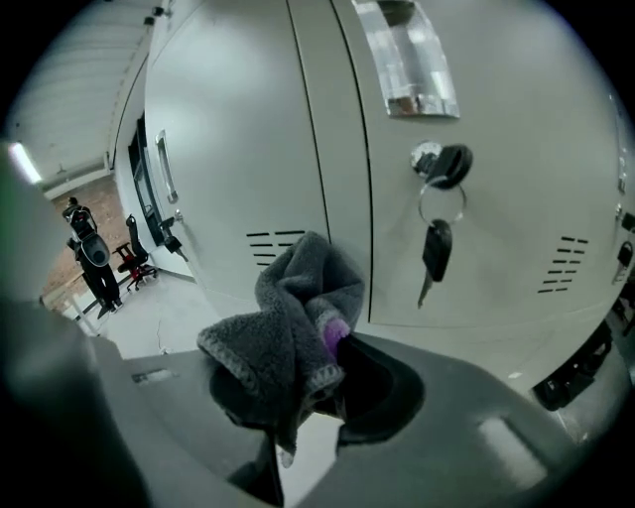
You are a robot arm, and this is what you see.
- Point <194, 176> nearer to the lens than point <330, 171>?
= no
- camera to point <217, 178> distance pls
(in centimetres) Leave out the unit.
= 11.6
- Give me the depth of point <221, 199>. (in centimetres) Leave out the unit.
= 12.7
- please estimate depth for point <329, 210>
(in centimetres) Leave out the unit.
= 9.5
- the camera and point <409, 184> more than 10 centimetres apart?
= no
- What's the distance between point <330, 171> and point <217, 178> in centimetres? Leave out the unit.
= 10.9
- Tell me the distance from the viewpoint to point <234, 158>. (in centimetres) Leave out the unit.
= 10.0
